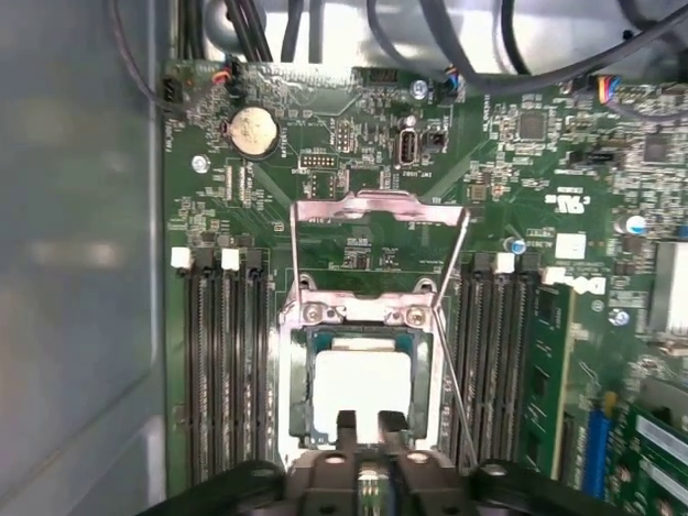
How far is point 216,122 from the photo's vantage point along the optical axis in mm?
192

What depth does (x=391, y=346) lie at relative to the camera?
0.198 metres

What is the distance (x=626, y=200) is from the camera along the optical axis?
0.200m

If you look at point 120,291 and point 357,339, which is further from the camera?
point 357,339

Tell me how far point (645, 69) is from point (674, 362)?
5.52 inches

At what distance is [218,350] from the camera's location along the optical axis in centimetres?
19.8

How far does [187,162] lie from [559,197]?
16.9cm

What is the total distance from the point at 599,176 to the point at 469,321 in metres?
0.089

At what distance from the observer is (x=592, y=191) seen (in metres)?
0.199

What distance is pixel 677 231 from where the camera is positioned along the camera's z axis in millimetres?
201

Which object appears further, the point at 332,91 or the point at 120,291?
the point at 332,91

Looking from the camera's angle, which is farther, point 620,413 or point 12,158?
point 620,413

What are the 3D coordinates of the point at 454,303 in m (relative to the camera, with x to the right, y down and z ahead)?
(0.051, 0.021, 0.202)

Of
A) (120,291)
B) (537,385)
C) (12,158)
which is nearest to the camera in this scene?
(12,158)

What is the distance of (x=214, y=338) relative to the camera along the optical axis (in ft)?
0.652

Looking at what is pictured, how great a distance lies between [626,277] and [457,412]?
0.102m

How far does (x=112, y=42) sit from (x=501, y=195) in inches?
6.51

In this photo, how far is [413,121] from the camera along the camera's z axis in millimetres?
183

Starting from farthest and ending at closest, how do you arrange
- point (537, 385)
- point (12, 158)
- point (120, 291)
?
point (537, 385) > point (120, 291) > point (12, 158)

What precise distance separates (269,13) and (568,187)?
0.525ft

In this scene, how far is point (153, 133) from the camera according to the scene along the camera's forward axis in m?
0.186

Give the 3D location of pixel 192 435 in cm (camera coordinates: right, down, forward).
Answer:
(-7.2, 8.4, 20.4)

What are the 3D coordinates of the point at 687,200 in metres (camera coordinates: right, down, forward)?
(0.160, -0.027, 0.201)
